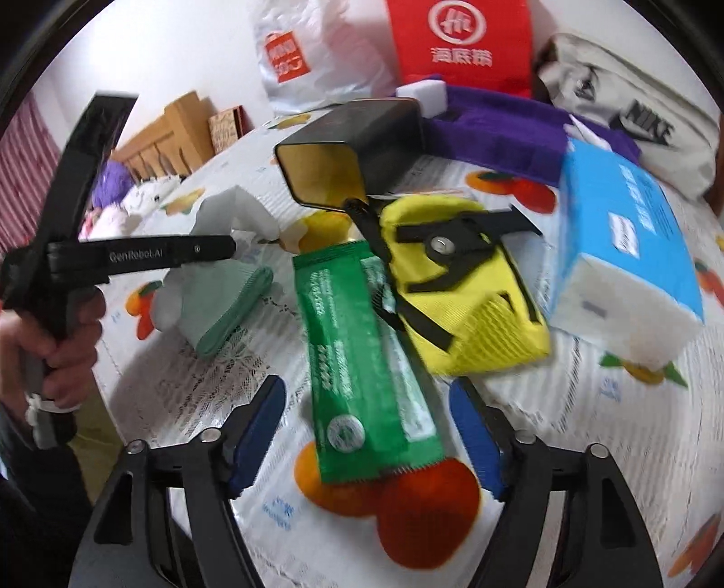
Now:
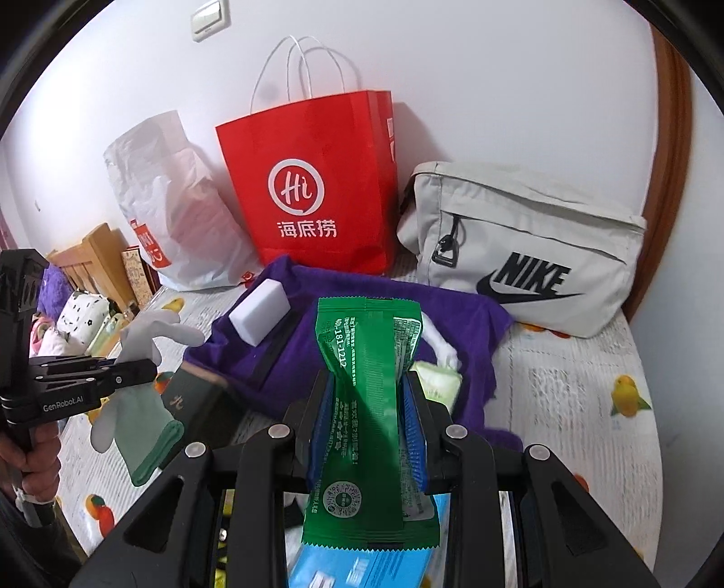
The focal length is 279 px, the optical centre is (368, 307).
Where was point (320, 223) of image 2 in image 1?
[475, 52]
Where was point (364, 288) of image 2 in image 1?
[516, 105]
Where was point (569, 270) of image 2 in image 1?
[673, 128]
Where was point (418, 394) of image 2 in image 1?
on the gripper
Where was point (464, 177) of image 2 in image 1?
[595, 43]
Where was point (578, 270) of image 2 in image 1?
[679, 132]
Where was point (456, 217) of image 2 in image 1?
[590, 68]
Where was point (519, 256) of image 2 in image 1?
[639, 103]
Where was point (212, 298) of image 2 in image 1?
hidden
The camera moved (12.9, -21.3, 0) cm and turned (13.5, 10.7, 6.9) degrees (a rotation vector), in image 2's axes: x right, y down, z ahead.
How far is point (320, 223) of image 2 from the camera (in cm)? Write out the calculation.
Match in image 1: (475, 52)
Lens distortion: too large to triangulate
Depth ≈ 37.4 cm
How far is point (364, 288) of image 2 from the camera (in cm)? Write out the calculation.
Match in image 1: (516, 105)
Lens distortion: too large to triangulate
Depth ≈ 38.2 cm
